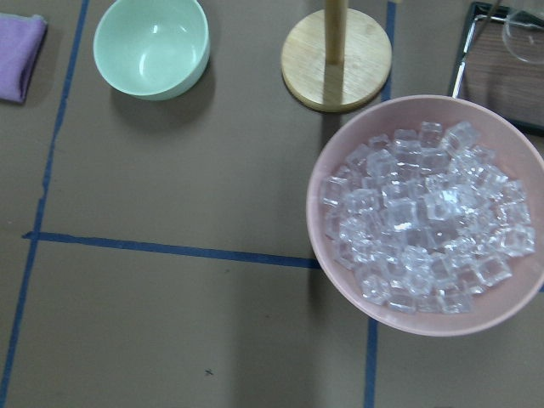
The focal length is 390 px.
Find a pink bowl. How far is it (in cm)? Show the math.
Location: (520, 161)
Opposite edges: (425, 95), (425, 334)
Span in the image = 334 - 95 = 239 px
Real span ≈ 20.7 cm
Distance from the camera = focal length × real span / span in the image = 390 × 20.7 / 239 = 33.8 cm
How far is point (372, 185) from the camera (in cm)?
37.7
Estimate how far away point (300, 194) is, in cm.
44.3
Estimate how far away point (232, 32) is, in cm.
49.5
